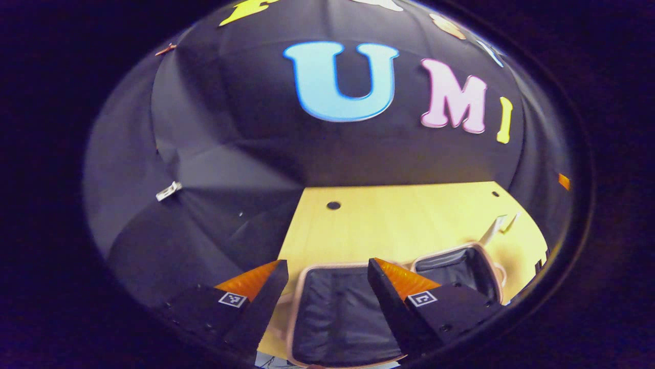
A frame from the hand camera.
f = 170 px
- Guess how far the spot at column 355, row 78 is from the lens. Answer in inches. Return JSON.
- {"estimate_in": 13.5}
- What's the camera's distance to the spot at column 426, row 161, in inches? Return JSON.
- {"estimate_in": 21.3}
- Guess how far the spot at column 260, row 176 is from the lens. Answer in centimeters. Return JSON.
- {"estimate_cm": 59.2}
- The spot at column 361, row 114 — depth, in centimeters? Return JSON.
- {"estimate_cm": 42.6}
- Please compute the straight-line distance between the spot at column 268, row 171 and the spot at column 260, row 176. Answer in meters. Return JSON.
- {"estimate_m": 0.040}
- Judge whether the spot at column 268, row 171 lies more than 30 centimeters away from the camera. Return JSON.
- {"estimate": true}
